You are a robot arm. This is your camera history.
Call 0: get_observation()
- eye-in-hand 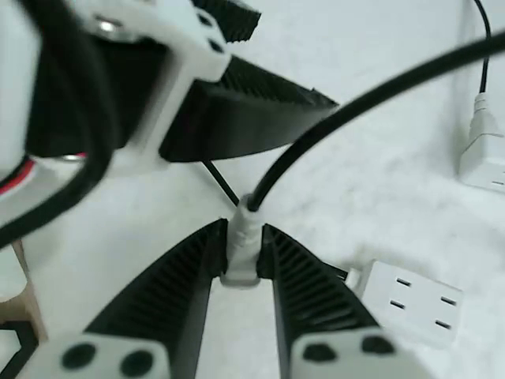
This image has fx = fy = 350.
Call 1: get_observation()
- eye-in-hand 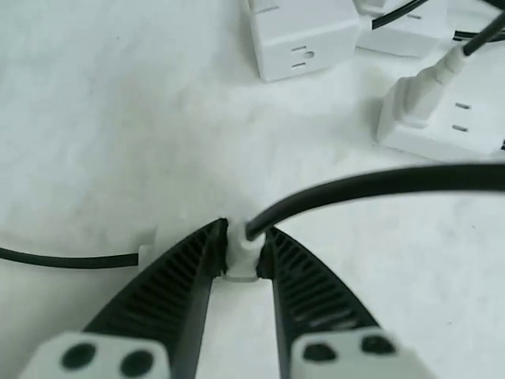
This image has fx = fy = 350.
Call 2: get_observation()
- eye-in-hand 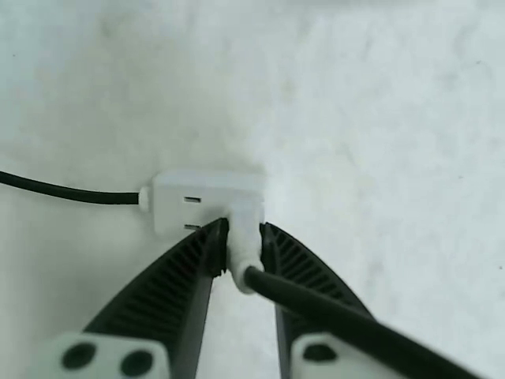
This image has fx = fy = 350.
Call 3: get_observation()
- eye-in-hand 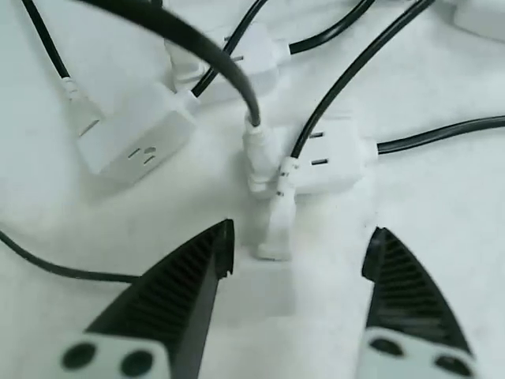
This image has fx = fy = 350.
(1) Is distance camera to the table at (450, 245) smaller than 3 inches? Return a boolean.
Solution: false
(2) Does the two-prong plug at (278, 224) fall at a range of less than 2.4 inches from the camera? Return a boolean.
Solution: false
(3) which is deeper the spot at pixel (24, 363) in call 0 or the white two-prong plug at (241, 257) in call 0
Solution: the spot at pixel (24, 363) in call 0
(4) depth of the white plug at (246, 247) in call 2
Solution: 4.8 inches
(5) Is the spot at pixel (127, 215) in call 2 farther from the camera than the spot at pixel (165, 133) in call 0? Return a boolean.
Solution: true
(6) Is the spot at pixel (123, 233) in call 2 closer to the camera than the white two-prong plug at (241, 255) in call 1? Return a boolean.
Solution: false
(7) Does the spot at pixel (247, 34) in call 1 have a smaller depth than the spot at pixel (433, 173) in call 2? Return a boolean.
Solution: false
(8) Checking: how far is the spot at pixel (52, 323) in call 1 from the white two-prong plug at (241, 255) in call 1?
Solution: 3.6 inches
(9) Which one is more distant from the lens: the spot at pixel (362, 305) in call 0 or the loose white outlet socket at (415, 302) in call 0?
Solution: the loose white outlet socket at (415, 302) in call 0
